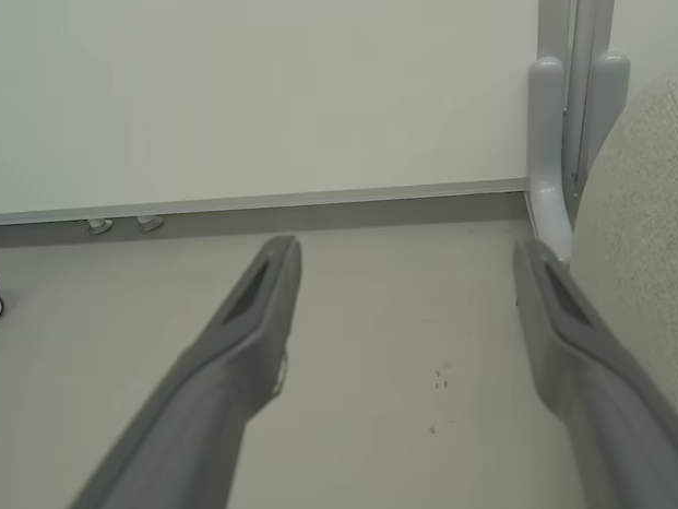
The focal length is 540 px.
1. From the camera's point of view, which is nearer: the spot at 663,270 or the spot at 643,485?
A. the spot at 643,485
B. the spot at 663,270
A
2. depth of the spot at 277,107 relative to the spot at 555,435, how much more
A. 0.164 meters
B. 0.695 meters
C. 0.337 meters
A
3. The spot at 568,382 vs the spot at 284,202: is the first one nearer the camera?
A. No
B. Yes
B
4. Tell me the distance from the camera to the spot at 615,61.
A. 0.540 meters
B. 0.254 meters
A
